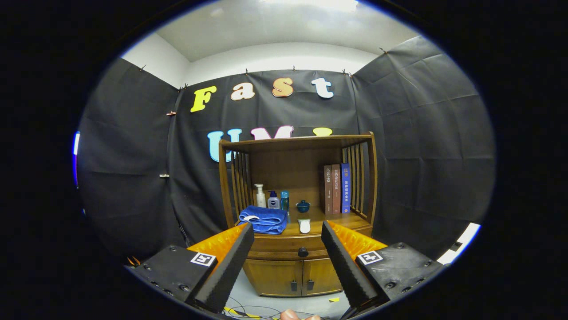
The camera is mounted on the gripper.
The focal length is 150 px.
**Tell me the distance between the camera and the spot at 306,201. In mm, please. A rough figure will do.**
Roughly 803mm.

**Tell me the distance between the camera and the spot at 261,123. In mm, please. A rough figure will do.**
Roughly 1160mm.

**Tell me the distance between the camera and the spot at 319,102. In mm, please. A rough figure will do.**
Roughly 1200mm.

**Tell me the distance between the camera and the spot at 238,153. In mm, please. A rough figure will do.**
Roughly 667mm.

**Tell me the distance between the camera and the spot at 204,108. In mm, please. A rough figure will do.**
Roughly 1133mm.

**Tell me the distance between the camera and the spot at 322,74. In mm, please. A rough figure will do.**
Roughly 1248mm.

